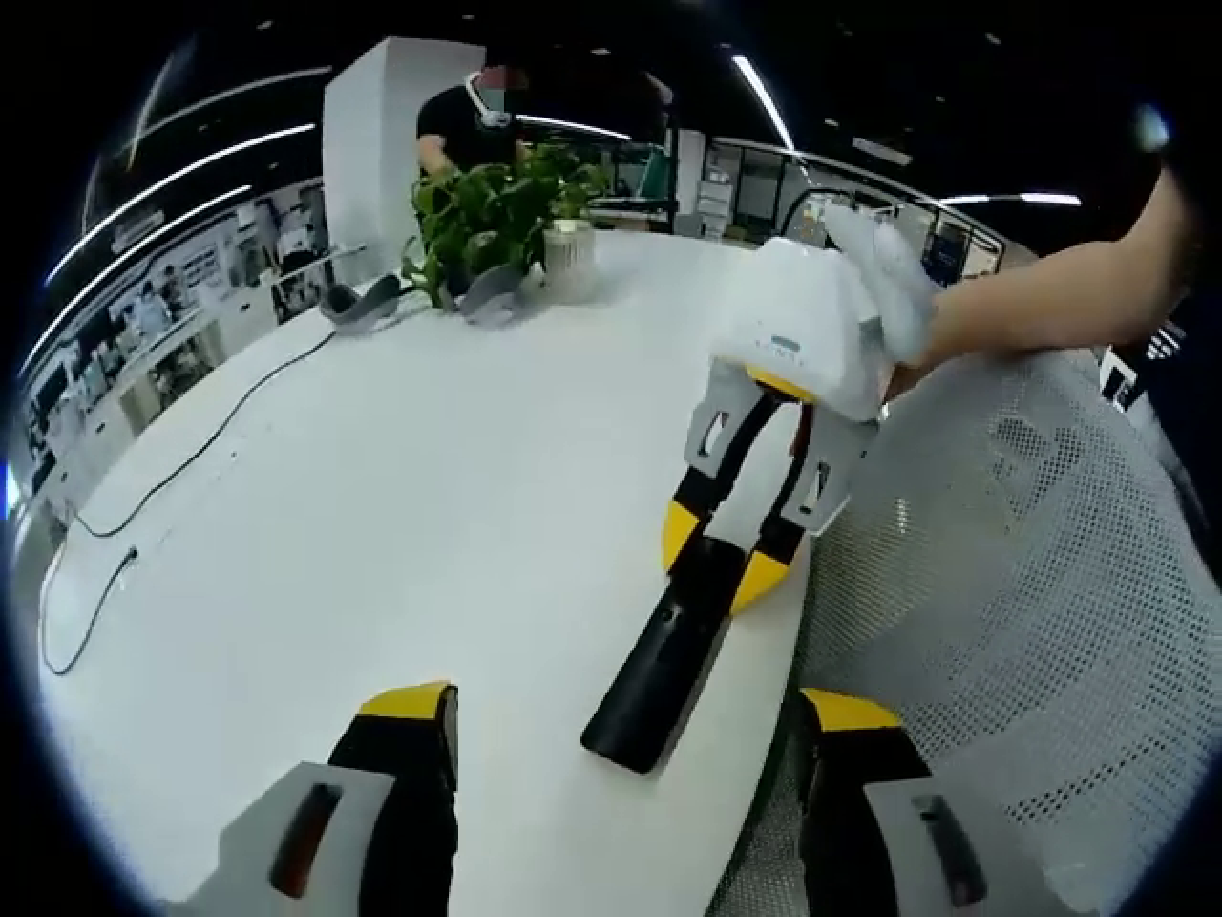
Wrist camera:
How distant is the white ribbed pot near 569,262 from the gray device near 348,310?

~38.0cm

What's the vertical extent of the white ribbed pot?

~13.5cm

